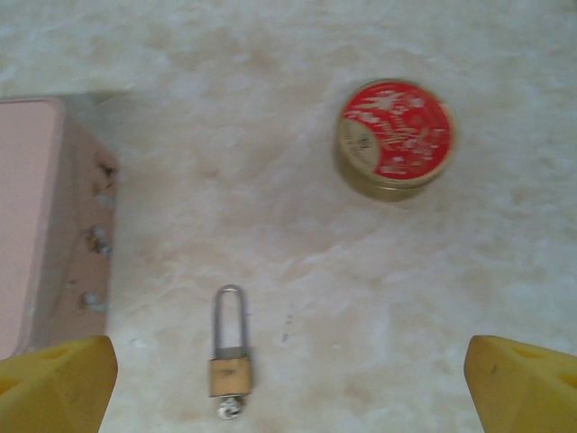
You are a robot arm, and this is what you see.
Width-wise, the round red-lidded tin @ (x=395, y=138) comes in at 0.10 m.
